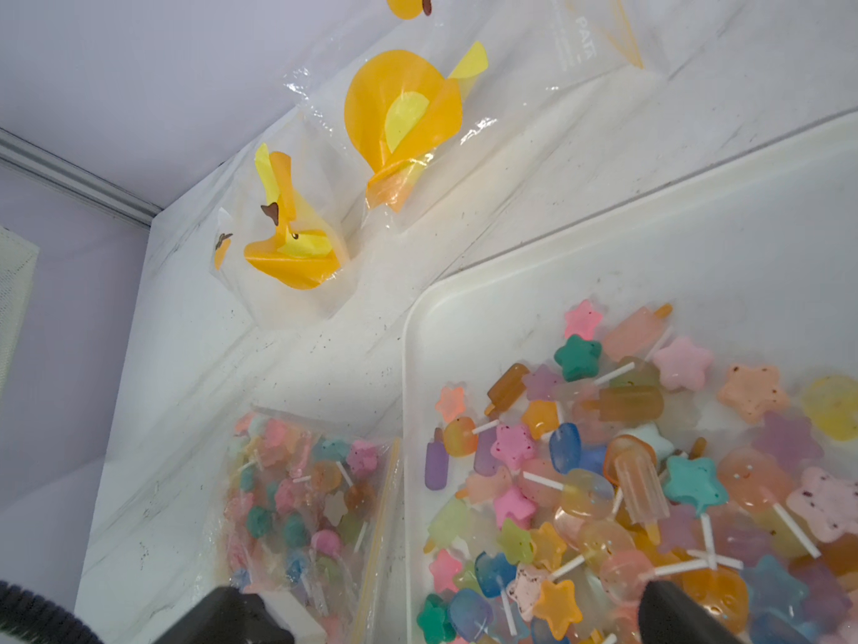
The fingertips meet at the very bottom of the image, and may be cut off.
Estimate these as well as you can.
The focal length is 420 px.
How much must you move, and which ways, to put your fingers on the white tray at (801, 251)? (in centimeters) The fingertips need to go 15.5 centimeters right, 4.8 centimeters up and 12.0 centimeters forward.
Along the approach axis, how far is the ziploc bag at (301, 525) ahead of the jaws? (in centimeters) The ziploc bag at (301, 525) is 16.4 centimeters ahead.
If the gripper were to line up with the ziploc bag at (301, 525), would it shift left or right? Left.
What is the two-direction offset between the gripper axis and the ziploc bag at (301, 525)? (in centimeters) In the tool frame, pointing the fingers straight at the ziploc bag at (301, 525) calls for a shift of 10.0 centimeters left and 14.7 centimeters down.
